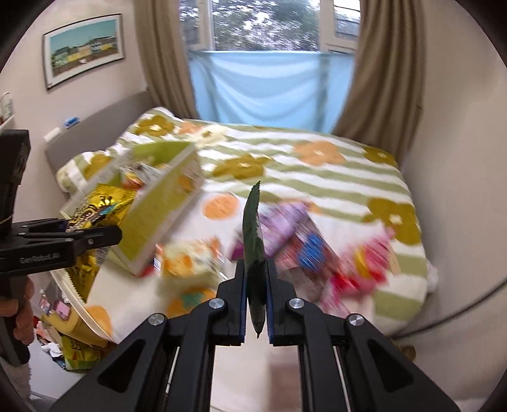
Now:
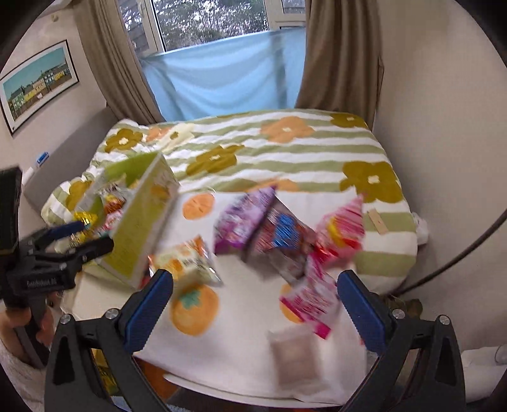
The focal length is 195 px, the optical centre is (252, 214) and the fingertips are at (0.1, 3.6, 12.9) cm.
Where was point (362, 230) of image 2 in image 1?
[386, 265]
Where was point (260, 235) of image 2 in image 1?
[286, 250]
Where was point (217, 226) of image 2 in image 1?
[240, 231]
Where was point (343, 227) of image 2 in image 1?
[370, 258]
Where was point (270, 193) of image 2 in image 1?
[302, 210]
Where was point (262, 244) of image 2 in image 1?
[285, 258]
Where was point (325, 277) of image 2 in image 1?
[340, 306]
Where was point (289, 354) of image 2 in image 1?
[288, 379]
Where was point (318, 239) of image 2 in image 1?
[341, 267]
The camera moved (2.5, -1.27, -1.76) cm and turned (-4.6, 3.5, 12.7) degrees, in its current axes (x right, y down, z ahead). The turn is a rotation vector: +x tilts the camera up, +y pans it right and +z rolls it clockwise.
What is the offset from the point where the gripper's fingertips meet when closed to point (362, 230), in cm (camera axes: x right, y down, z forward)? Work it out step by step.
Match in image 1: (386, 265)
Lens distortion: too large to triangulate
Estimated depth ≈ 25.4 cm
Right of the camera ≈ 16.1 cm
Down from the camera ≈ 2.3 cm
Offset = (right, down, depth) - fingertips = (16.1, 2.3, 25.4) - (0.1, 3.6, 12.9) = (16.0, -1.3, 12.5) cm
Would closing now pinch that exact spot? no
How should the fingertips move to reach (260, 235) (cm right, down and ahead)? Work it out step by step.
Match in image 1: (286, 250)
Lens distortion: small
With the camera's turn undone = (286, 250) rotated by (4.6, -3.5, -12.7) degrees = (279, 227)
Disparity in x = 279 - 260 = 19 px
Pixels from centre = 279 - 252 = 27 px
Depth = (focal length · move right - pixels from centre · move ahead) / disparity = (195 · 2.5 - 27 · (-1.76)) / 19 = (487.5 - (-47.52)) / 19 = 535.02 / 19 = 28.2 cm
Right of the camera = (x - centre x) · depth / focal length = (260 - 252) · 28.2 / 195 = 1.2 cm
Down from the camera = (y - centre y) · depth / focal length = (235 - 214) · 28.2 / 195 = 3.0 cm
Offset = (right, down, depth) - fingertips = (1.2, 3.0, 28.2) - (0.1, 3.6, 12.9) = (1.1, -0.6, 15.3) cm
Would closing now pinch that exact spot? no
